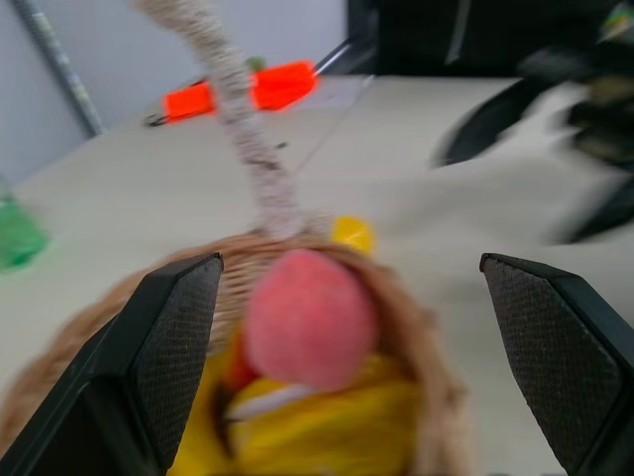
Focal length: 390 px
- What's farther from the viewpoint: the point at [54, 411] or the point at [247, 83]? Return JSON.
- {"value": "point at [247, 83]"}
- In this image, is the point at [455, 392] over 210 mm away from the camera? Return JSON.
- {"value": false}
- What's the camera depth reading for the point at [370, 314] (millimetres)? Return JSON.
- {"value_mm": 177}
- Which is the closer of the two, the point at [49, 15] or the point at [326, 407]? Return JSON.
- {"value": "point at [326, 407]"}
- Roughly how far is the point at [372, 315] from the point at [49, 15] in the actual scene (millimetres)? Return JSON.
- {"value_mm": 922}
